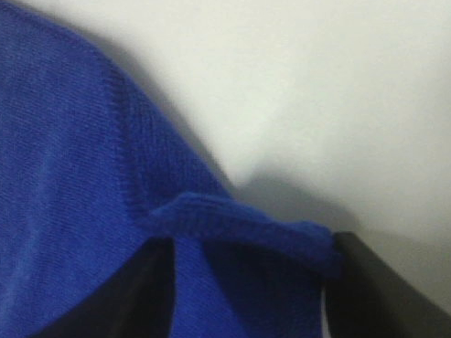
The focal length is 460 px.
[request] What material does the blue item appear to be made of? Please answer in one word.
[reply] Fabric
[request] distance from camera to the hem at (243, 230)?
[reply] It's 11 cm away.
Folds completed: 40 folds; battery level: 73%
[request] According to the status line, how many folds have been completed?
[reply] According to the status line, 40 folds have been completed.
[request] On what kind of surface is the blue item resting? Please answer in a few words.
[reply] A plain, pale surface
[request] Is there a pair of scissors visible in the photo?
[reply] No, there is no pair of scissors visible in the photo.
